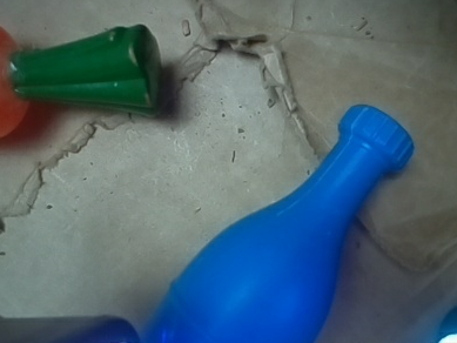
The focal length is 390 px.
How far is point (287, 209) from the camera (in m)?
0.084
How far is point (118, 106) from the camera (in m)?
0.086
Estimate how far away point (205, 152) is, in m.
0.103
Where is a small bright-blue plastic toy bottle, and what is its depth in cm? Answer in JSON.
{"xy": [236, 323], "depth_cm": 7.7}
